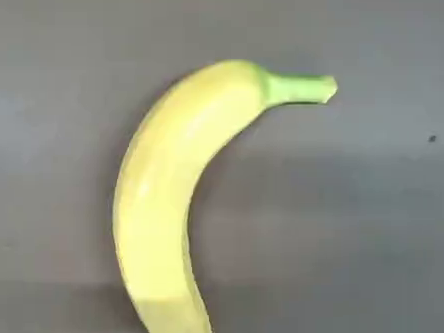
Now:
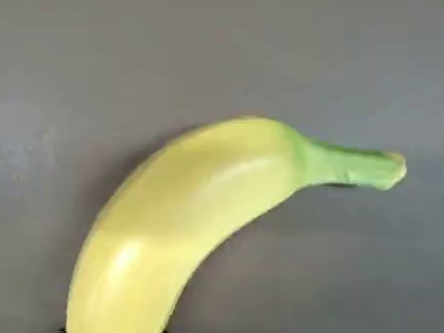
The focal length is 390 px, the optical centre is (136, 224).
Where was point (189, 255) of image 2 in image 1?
[195, 152]
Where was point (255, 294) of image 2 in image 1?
[244, 192]
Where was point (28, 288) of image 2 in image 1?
[81, 195]
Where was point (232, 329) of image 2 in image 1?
[229, 219]
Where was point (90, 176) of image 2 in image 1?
[124, 111]
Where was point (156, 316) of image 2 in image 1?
[175, 195]
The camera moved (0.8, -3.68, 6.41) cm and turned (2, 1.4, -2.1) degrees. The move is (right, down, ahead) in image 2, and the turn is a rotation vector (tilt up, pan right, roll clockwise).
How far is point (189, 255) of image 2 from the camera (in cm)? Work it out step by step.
Match in image 1: (195, 152)
Lens distortion: small
With the camera's turn undone = (195, 152) rotated by (-2, -1.4, 2.1) degrees = (187, 168)
Parallax in y = 168 - 255 = -87 px
Pixels from centre = 168 - 224 = -56 px
Depth = (focal length * move down - pixels from centre * move ahead) / parallax = (390 * (-3.68) - (-56) * 6.41) / (-87) = (-1435.2 - (-358.96)) / (-87) = -1076.24 / (-87) = 12.4 cm
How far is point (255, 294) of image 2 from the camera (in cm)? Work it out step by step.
Match in image 1: (244, 192)
Lens distortion: small
With the camera's turn undone = (244, 192) rotated by (-2, -1.4, 2.1) degrees = (234, 210)
Parallax in y = 210 - 294 = -84 px
Pixels from centre = 210 - 224 = -14 px
Depth = (focal length * move down - pixels from centre * move ahead) / parallax = (390 * (-3.68) - (-14) * 6.41) / (-84) = (-1435.2 - (-89.74)) / (-84) = -1345.46 / (-84) = 16.0 cm
